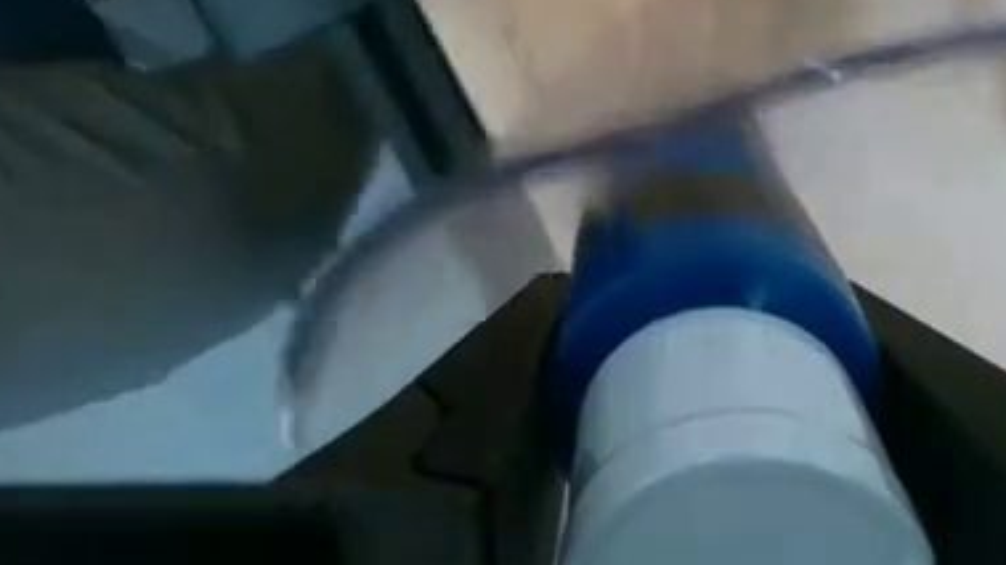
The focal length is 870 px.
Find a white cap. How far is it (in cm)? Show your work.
Position in the image: (747, 537)
Opposite edges: (574, 473), (890, 473)
Size in pixels = 890 - 574 = 316 px
True size ≈ 2.2 cm
Depth = focal length × true size / size in pixels = 870 × 2.2 / 316 = 6.1 cm
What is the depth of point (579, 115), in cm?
17.6
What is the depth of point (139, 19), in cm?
17.6
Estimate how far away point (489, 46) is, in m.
0.173
